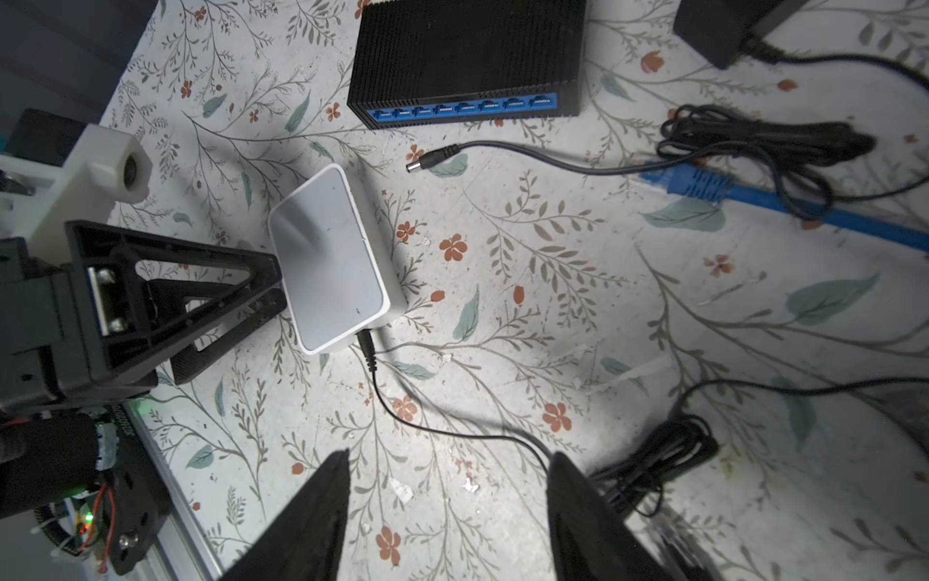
Q: Give the end-effector-frame move to the white switch located at [332, 262], all three parts. Report lengths in mm.
A: 71 millimeters to the left, 5 millimeters up, 131 millimeters forward
Q: In which direction and by how much should the end effector translate sideways to align with the plug located at [366, 340], in mm?
A: 48 millimeters to the left
Q: my fingertips and the black switch located at [468, 54]: how far apart, in mm?
A: 193 millimeters
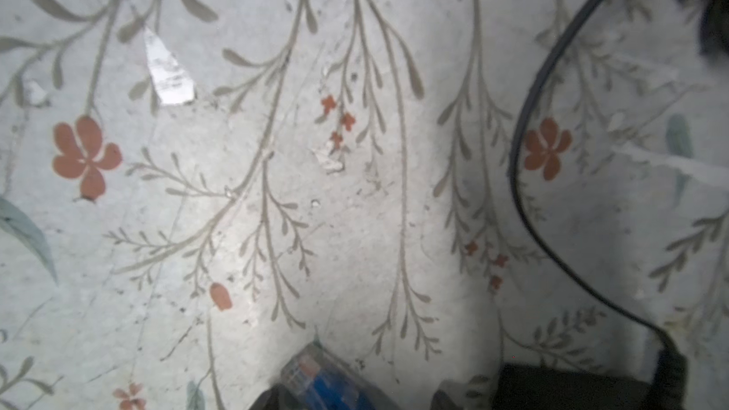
Q: Give the end-effector-frame move to the blue plug located at [330, 399], all three parts. Report lengths in mm.
A: 6 millimeters to the left, 11 millimeters up, 5 millimeters back
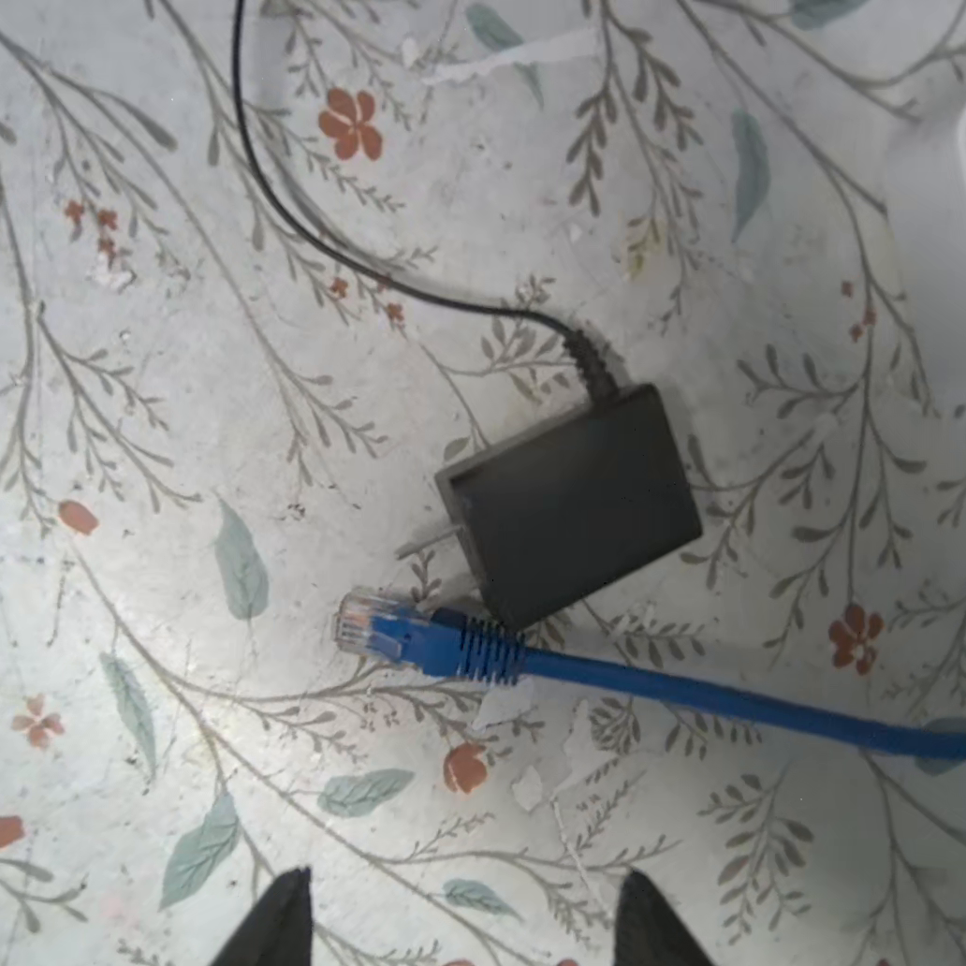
Q: Give the end-effector-frame move to the black power adapter located at [571, 506], all three parts. Report lengths in mm.
A: 24 millimeters to the right, 35 millimeters up, 61 millimeters forward
